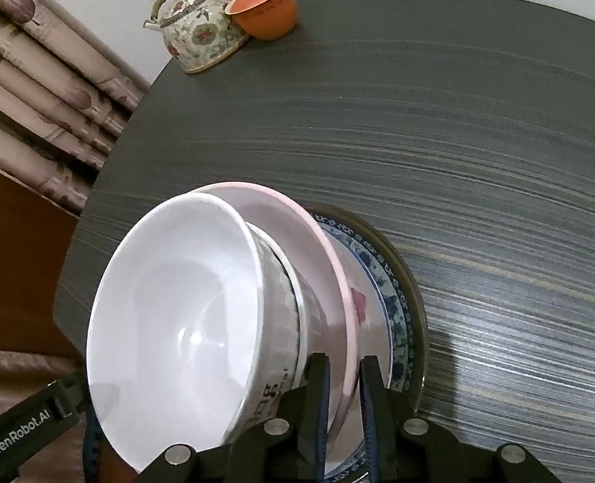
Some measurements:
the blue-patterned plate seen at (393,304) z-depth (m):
0.172
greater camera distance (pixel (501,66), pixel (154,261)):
pixel (501,66)
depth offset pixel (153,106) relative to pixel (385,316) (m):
0.256
